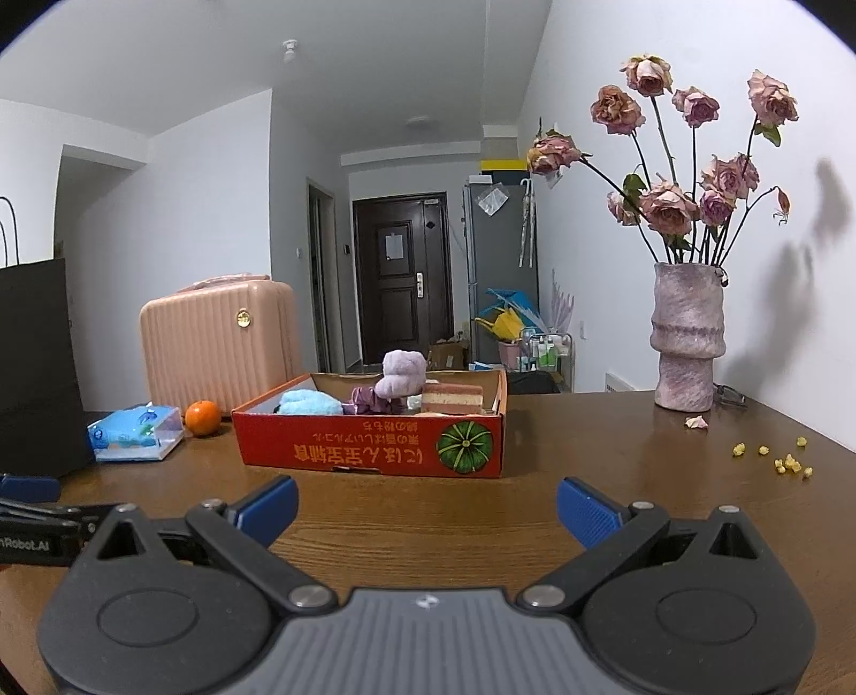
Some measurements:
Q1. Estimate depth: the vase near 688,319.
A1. 50.9 cm

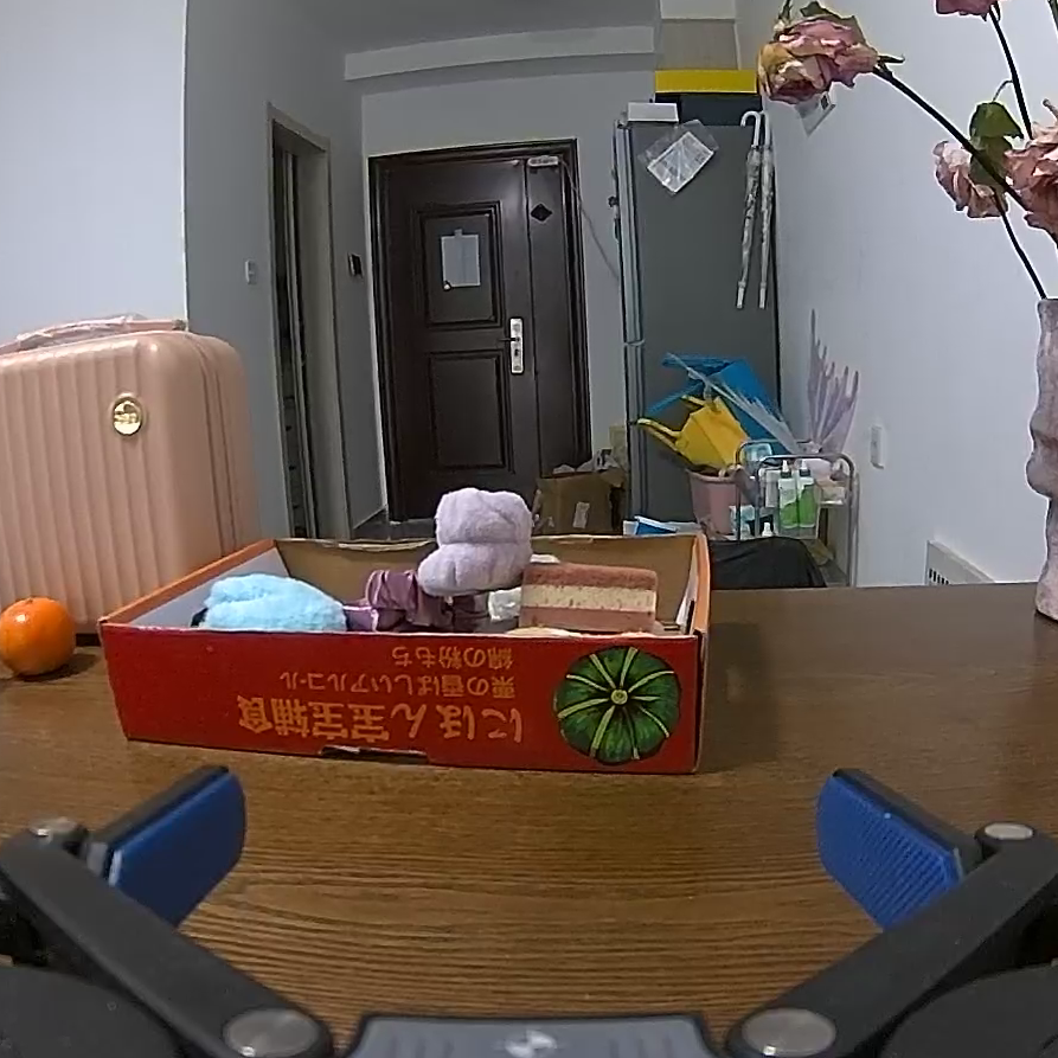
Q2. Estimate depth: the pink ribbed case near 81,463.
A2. 59.9 cm

